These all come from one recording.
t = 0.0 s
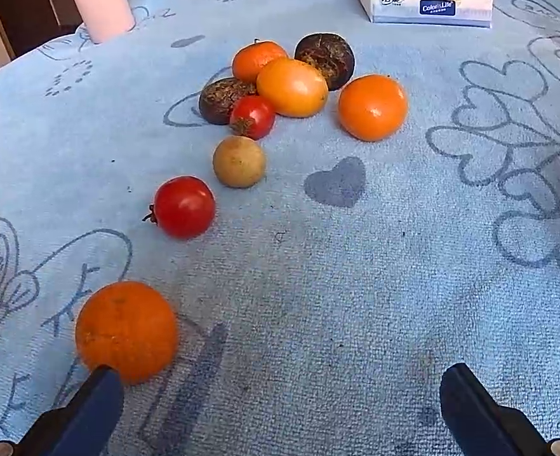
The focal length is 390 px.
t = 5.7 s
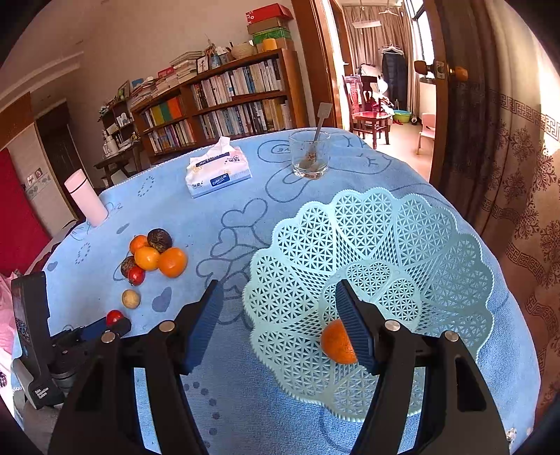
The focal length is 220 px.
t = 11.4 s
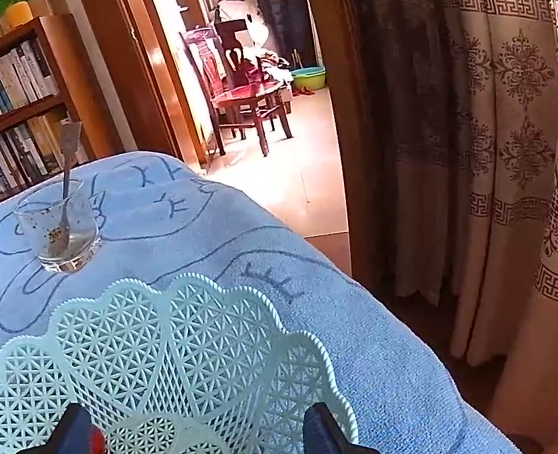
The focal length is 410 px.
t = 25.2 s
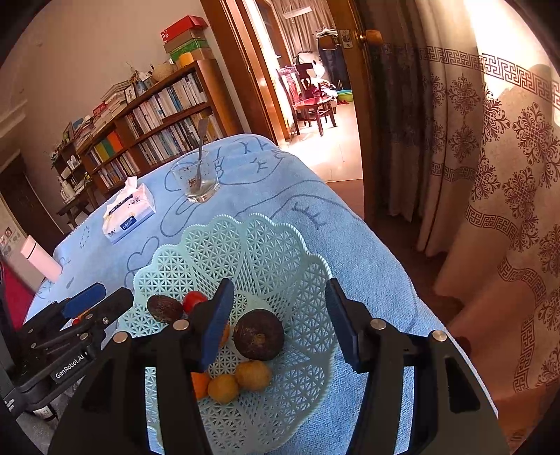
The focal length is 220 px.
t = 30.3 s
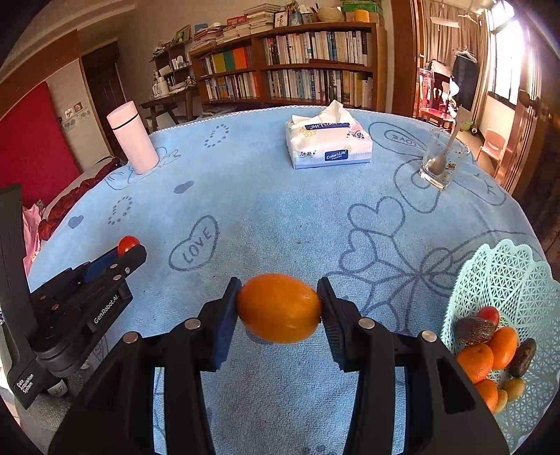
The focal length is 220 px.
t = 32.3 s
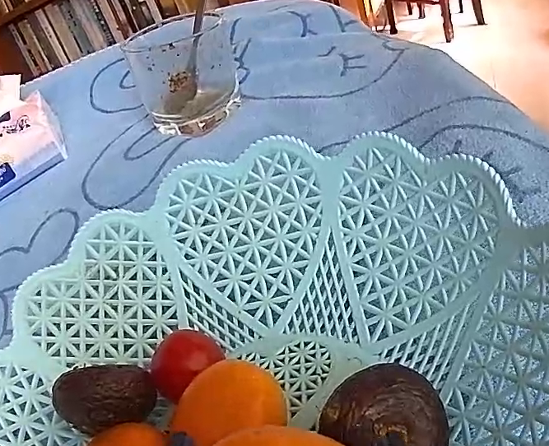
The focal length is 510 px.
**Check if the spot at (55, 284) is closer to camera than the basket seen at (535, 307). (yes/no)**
no

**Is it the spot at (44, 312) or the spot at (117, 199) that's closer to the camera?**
The spot at (44, 312) is closer to the camera.

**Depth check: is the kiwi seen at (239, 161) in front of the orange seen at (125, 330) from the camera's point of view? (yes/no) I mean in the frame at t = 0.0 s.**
no

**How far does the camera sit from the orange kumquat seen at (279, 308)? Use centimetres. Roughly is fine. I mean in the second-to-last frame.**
It's roughly 9 cm from the lens.

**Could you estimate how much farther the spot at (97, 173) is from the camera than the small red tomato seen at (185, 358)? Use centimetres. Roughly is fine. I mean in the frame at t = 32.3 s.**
It's 18 cm deeper.

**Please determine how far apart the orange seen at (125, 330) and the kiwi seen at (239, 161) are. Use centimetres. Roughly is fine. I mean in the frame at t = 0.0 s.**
10 cm

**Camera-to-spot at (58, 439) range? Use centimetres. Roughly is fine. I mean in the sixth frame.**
Close to 17 cm.

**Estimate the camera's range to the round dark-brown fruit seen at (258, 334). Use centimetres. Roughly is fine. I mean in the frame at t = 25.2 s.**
Somewhere near 15 cm.

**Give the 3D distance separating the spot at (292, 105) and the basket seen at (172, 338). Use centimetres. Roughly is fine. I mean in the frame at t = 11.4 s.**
Just about 369 cm.

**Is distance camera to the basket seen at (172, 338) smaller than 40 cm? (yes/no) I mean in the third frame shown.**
yes

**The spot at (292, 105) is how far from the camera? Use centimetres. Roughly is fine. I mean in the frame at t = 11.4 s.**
Approximately 370 cm.

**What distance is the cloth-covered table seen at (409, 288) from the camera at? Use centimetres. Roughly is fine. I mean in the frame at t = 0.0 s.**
Roughly 15 cm.

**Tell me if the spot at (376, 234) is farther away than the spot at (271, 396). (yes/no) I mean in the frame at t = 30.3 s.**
yes

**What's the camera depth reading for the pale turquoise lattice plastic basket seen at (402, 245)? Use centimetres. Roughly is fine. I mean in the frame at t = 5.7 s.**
Around 20 cm.

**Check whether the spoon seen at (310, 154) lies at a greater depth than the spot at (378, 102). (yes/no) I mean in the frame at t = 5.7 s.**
no

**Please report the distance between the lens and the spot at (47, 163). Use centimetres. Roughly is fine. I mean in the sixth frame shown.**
About 39 cm from the camera.

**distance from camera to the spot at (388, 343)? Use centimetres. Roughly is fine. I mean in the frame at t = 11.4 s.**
The camera is 20 cm from the spot at (388, 343).

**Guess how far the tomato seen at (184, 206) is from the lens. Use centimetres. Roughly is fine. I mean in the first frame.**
Approximately 17 cm.

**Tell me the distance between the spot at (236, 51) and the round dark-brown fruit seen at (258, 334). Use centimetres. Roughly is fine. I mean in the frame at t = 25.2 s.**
140 cm or so.

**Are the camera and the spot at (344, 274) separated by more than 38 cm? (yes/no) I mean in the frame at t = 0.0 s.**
no

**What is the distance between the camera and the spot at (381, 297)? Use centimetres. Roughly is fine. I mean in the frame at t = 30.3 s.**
Its depth is about 17 cm.

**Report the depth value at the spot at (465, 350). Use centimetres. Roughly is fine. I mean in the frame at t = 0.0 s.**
About 13 cm.

